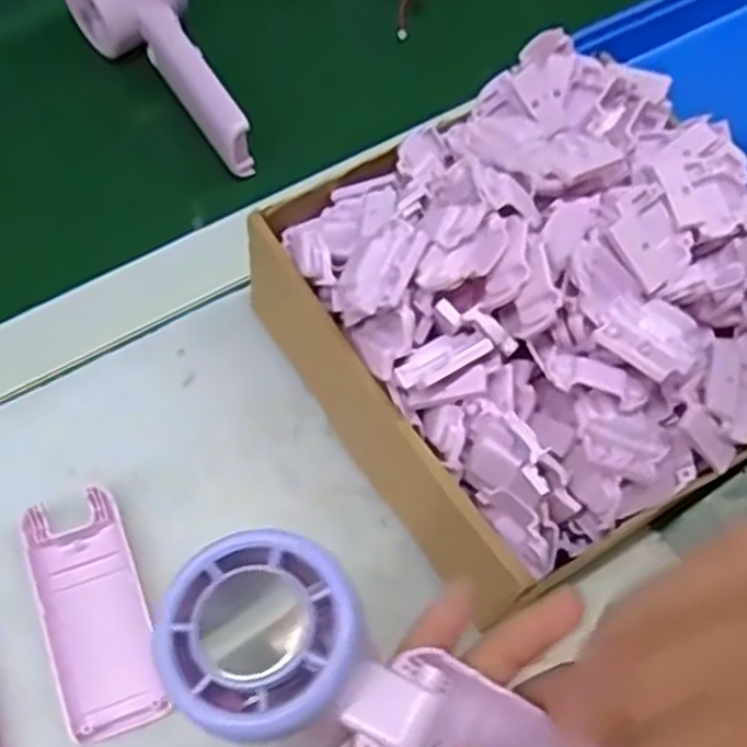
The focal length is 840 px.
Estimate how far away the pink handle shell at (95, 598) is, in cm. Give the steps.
Edges: (86, 488), (145, 724)
Real span ≈ 10.5 cm
Apparent span = √((145 - 86)² + (724 - 488)²) = 243 px
Distance from the camera = focal length × real span / apparent span = 840 × 10.5 / 243 = 36.3 cm
